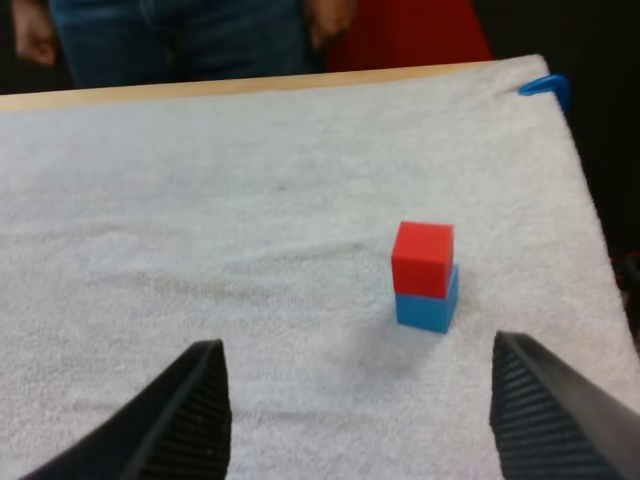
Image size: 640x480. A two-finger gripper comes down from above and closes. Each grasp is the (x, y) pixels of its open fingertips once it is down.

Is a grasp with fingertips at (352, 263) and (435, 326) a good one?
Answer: No

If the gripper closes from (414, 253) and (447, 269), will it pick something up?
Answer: No

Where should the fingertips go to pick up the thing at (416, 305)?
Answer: [[382, 266], [465, 274]]

